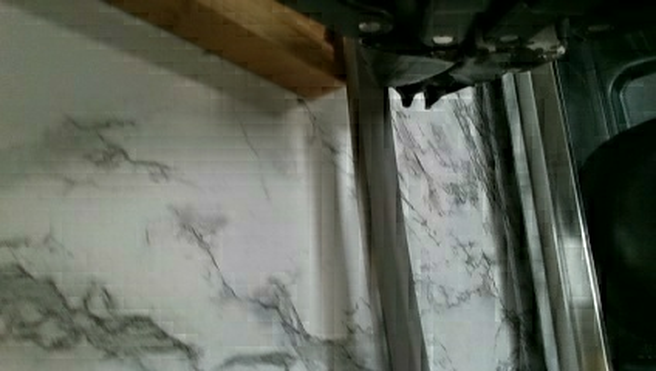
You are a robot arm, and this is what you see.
the spot at pixel (550, 173) depth value	12.2 in
camera depth of the spot at pixel (418, 262)	9.5 in
real distance the spot at pixel (223, 142) to the spot at pixel (430, 337)	5.7 in
farther from camera (the spot at pixel (430, 337) vs the spot at pixel (167, 305))	the spot at pixel (430, 337)
range to the spot at pixel (10, 241)	4.4 in
the spot at pixel (223, 142) distance from viewpoint	6.4 in
the spot at pixel (418, 262) → the spot at pixel (167, 305) length	5.5 in
